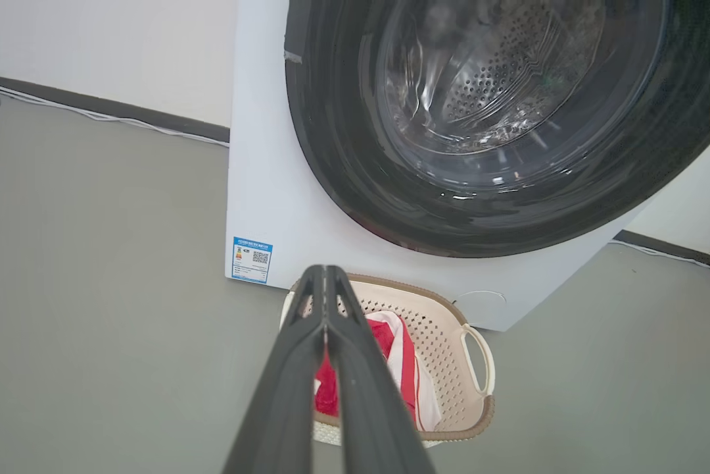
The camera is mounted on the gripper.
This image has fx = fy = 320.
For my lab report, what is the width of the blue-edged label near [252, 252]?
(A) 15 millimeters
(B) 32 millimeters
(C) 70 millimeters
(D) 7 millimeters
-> C
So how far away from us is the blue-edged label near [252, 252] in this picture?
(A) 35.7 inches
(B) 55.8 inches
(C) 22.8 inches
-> C
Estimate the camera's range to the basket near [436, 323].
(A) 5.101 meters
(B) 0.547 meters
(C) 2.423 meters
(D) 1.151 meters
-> B
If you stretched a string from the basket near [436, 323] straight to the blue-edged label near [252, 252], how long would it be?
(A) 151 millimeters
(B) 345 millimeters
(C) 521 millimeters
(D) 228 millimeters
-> B
